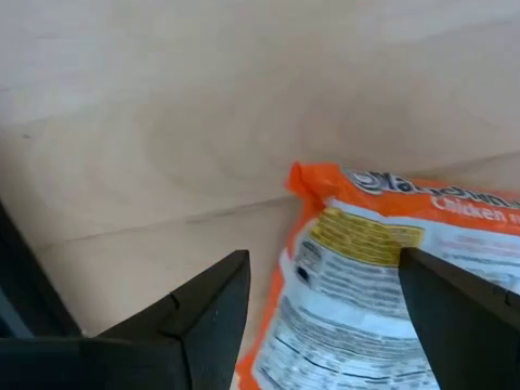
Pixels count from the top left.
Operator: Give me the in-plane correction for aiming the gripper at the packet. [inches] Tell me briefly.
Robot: About 0.2 in right and 1.2 in down.
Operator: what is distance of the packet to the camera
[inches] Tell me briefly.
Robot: Maybe 4.7 in.
